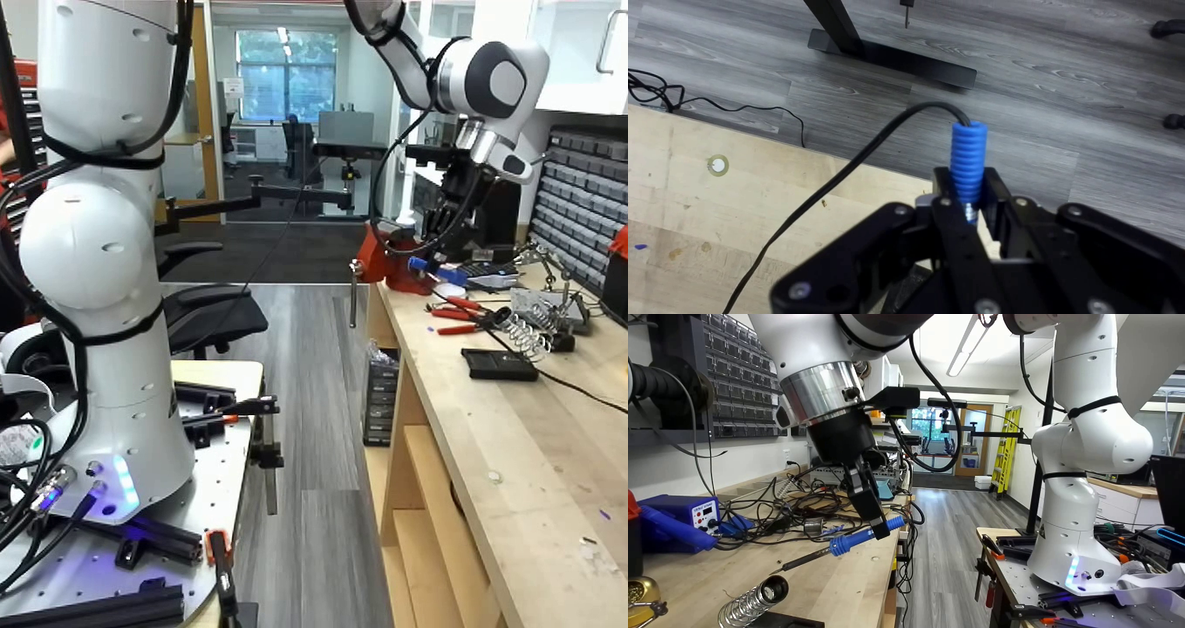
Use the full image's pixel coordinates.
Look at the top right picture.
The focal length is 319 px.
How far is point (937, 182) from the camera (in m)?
0.152
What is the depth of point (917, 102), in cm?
130.8
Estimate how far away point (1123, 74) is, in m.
1.281
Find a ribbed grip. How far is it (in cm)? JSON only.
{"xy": [969, 152], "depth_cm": 15.5}
